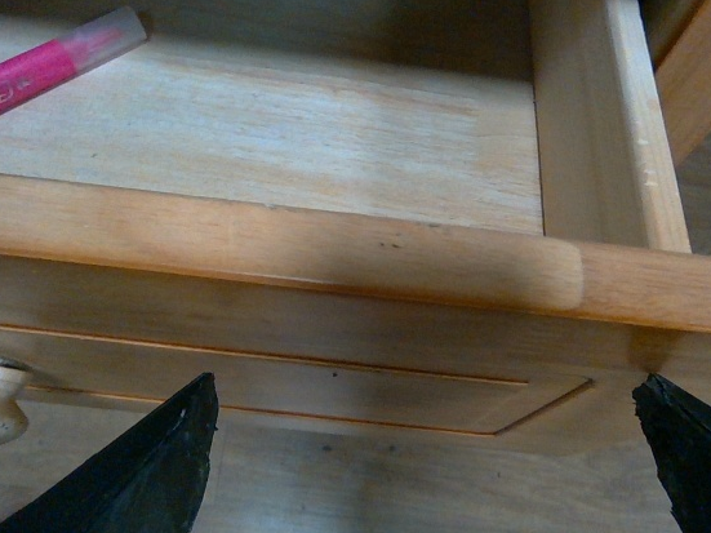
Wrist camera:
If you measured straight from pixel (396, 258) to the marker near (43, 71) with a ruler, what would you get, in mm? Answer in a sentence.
The real-world distance between pixel (396, 258) and the marker near (43, 71) is approximately 219 millimetres.
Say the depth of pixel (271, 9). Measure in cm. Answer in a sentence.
The distance from the camera to pixel (271, 9) is 25.9 centimetres.
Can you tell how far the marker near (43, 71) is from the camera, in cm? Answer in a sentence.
The marker near (43, 71) is at a depth of 22.5 centimetres.
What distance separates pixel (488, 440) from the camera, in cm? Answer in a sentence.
Seen from the camera, pixel (488, 440) lies at a depth of 17.6 centimetres.
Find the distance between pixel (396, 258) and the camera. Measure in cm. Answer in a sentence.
The distance between the lens and pixel (396, 258) is 7.8 centimetres.
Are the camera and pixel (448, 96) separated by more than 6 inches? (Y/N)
Y
